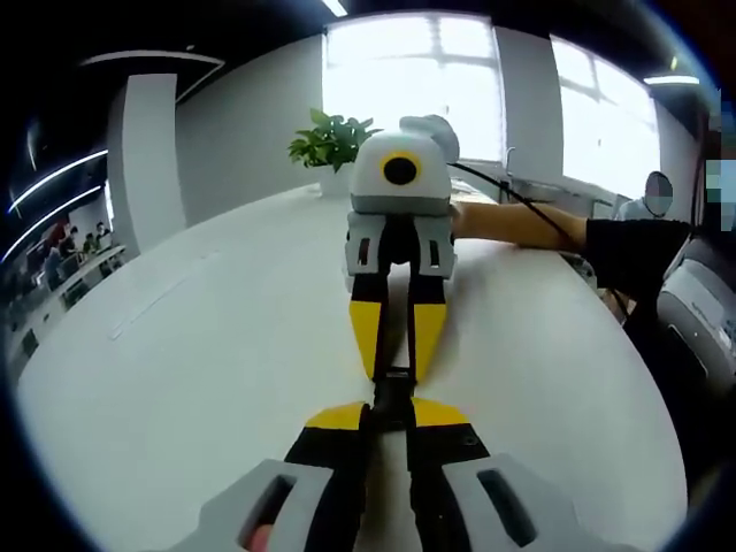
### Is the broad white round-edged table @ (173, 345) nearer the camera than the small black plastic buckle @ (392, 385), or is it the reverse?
small black plastic buckle

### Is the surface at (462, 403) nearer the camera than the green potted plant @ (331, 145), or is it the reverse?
surface at (462, 403)

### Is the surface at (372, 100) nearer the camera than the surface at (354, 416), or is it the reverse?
surface at (354, 416)

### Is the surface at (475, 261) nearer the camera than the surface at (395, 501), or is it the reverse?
surface at (395, 501)

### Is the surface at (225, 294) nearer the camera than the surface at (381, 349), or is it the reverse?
surface at (381, 349)

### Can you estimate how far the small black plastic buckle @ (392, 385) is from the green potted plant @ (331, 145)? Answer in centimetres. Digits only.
86.1

